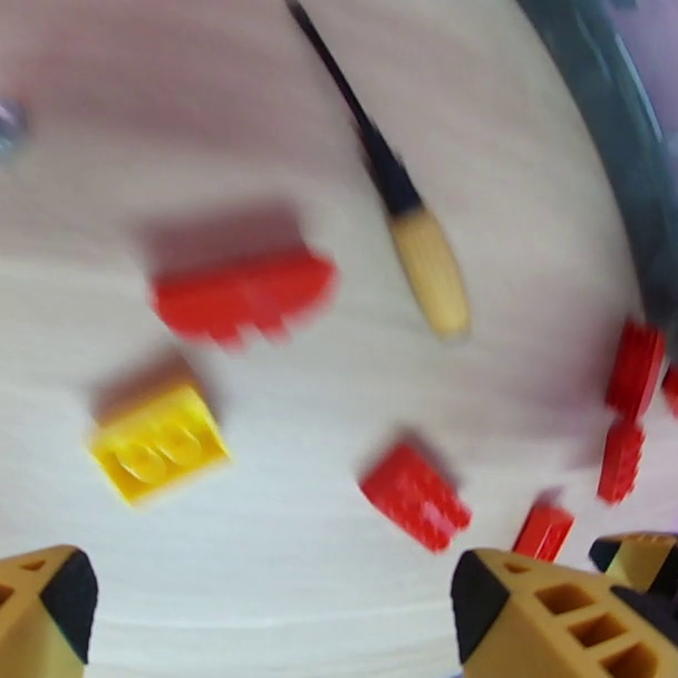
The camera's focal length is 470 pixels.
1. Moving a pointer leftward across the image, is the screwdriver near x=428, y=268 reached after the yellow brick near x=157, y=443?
no
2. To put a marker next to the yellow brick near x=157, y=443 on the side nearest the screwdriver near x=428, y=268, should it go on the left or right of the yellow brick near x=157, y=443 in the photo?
right
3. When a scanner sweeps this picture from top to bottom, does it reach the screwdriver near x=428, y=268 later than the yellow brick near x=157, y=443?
no
